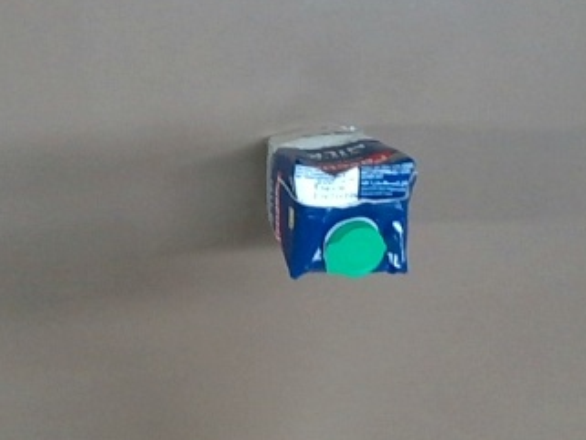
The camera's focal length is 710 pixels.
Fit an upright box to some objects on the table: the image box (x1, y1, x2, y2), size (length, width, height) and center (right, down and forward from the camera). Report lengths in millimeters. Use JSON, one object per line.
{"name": "blue milk carton", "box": [267, 126, 416, 278], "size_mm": [75, 68, 214], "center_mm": [21, -31, 468]}

